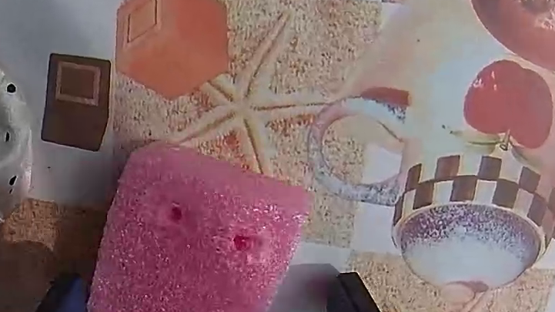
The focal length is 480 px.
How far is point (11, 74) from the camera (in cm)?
12.9
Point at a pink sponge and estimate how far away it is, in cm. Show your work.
Pixel: (202, 237)
Edge pixels: (99, 253), (265, 310)
Apparent span = sqrt((265 - 99)^2 + (310 - 253)^2) = 176 px
Real span: about 4.1 cm
Depth = focal length * real span / apparent span = 480 * 4.1 / 176 = 11.2 cm
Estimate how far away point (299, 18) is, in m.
0.11
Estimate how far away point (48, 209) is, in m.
0.14
